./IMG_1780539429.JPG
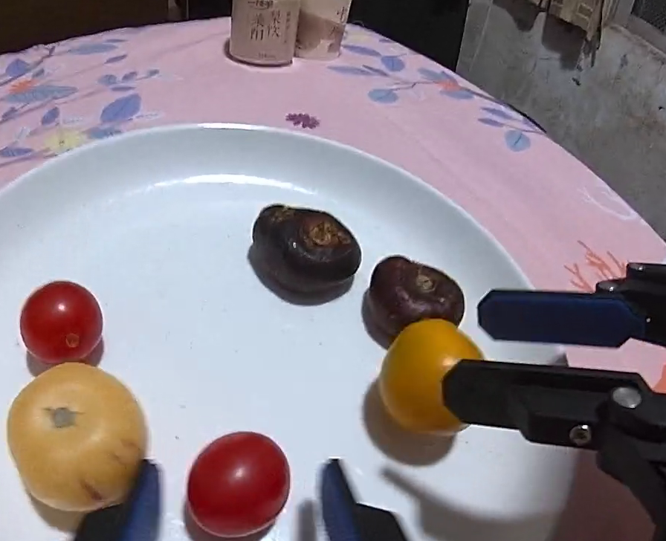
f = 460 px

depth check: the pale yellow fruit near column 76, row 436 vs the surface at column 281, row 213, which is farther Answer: The surface at column 281, row 213.
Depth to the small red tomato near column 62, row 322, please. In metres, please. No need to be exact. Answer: Around 0.13 m.
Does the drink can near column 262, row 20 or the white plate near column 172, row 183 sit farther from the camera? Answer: The drink can.
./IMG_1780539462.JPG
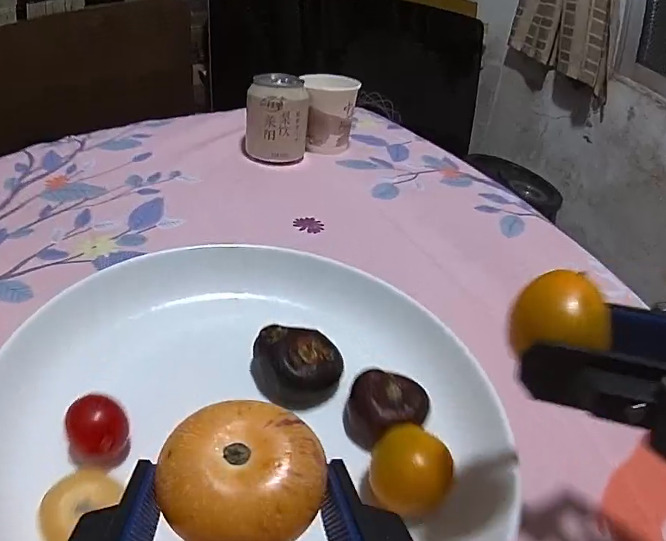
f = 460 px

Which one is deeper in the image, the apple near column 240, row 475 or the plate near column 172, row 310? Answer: The plate.
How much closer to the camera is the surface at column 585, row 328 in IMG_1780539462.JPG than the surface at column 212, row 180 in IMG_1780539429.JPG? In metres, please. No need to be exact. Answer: 0.11 m.
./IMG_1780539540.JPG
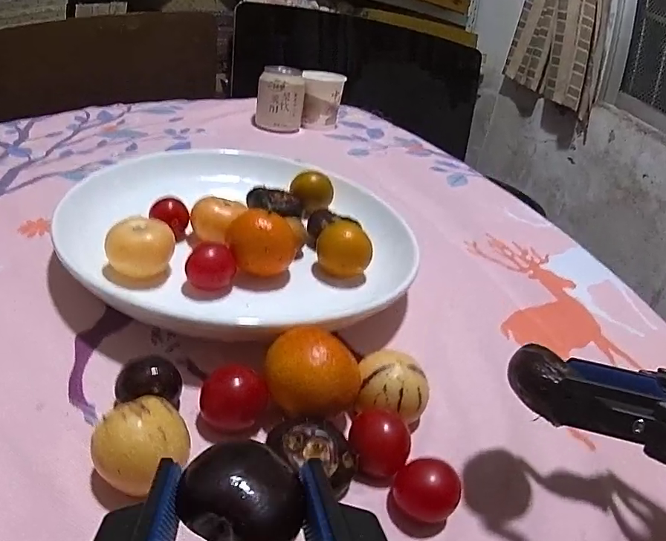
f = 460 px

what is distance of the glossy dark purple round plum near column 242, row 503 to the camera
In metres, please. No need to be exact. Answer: Around 0.09 m.
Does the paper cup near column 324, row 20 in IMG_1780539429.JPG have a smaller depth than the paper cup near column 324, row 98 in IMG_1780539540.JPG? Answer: Yes.
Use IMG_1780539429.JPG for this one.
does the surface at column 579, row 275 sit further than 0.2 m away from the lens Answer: Yes.
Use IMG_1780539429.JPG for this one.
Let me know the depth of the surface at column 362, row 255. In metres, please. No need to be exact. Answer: Around 0.22 m.
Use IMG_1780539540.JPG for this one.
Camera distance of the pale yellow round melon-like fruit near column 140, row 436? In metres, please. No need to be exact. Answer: Around 0.15 m.
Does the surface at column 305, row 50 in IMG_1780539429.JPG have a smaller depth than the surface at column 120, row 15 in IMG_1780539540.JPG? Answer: Yes.
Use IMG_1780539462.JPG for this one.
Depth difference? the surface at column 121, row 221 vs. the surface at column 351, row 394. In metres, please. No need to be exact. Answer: Around 0.14 m.
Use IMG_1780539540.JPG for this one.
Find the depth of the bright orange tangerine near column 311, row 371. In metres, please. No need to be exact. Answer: Around 0.20 m.
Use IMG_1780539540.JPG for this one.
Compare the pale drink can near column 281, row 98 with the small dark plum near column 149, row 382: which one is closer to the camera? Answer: The small dark plum.
